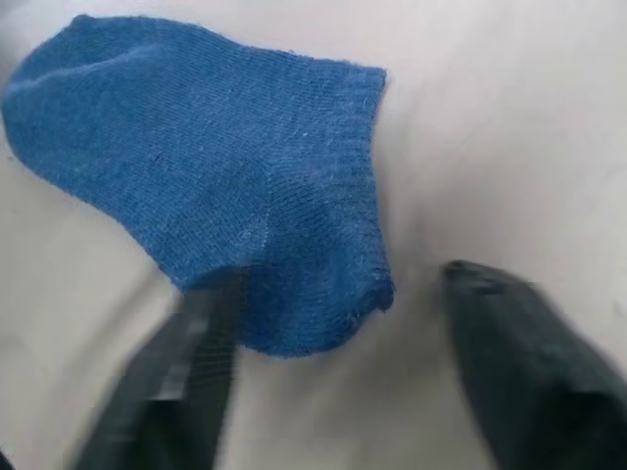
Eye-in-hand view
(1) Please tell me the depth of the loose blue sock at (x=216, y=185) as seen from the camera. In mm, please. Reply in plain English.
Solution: The loose blue sock at (x=216, y=185) lies at roughly 116 mm from the camera.
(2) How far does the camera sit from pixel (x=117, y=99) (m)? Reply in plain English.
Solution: The estimated depth of pixel (x=117, y=99) from the camera is 0.135 m.
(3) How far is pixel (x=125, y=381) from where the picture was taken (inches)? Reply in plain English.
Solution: Along the camera's viewing axis, pixel (x=125, y=381) is 2.5 in out.
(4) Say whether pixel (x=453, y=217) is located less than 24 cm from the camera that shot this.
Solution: yes
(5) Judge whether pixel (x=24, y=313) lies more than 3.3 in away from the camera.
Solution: yes
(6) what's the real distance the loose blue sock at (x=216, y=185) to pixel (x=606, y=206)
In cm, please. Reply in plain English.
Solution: The loose blue sock at (x=216, y=185) and pixel (x=606, y=206) are 10.5 cm apart.
